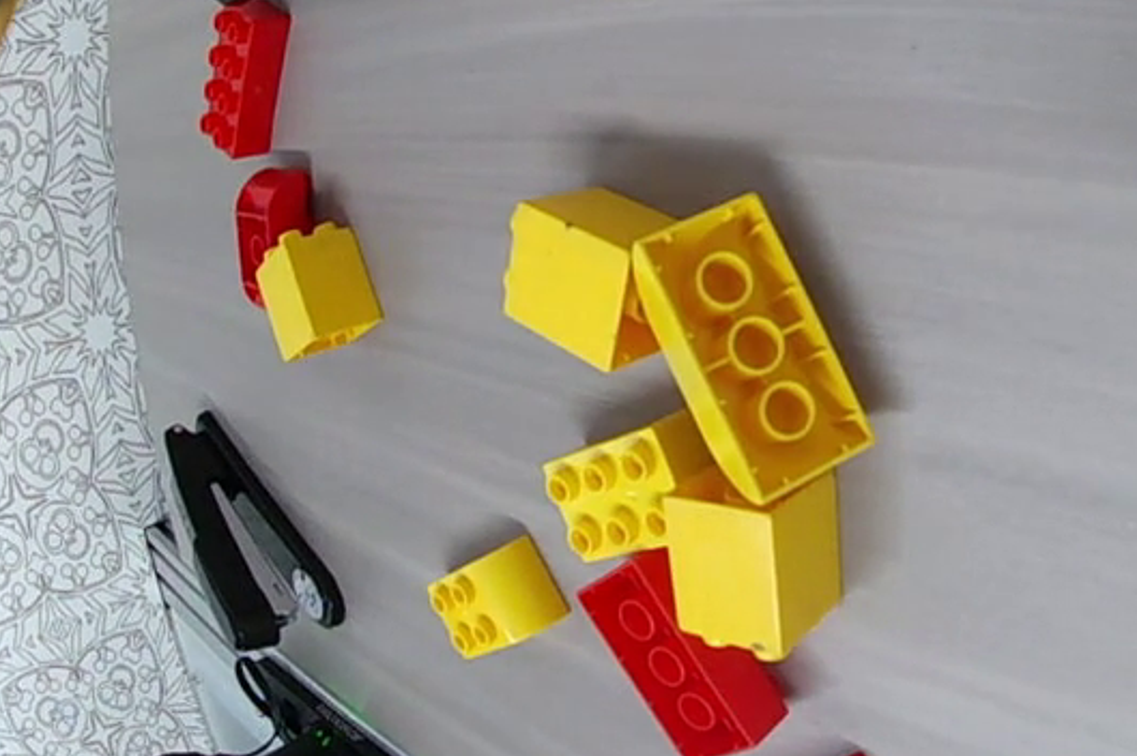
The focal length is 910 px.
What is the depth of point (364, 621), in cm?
40.9
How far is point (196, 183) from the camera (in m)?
0.41
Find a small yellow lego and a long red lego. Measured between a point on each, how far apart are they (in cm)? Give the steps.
Small yellow lego: pixel (499, 595), depth ≈ 29.9 cm
Long red lego: pixel (682, 653), depth ≈ 24.8 cm
Offset in the image plane ≈ 6.3 cm
Depth offset = 29.9 − 24.8 = 5.1 cm
Straight-line distance = √(offset in the image plane² + depth offset²) = √(6.3² + 5.1²) = 8.1 cm
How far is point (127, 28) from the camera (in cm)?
43.9
